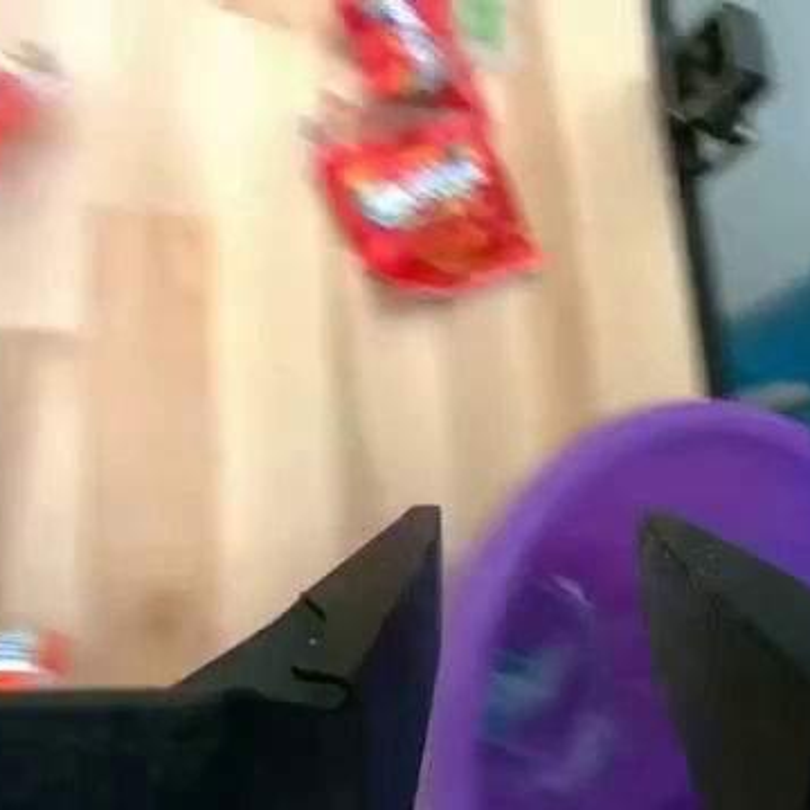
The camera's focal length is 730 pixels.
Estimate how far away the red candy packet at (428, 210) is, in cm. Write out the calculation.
Real size ~ 7.1 cm
Edge pixels: (401, 130), (454, 288)
Apparent size = sqrt((454 - 401)**2 + (288 - 130)**2) = 167 px
Distance from the camera = focal length * real size / apparent size = 730 * 7.1 / 167 = 31.0 cm
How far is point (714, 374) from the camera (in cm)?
37.1
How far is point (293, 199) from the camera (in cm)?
29.7
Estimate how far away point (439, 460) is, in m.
0.300
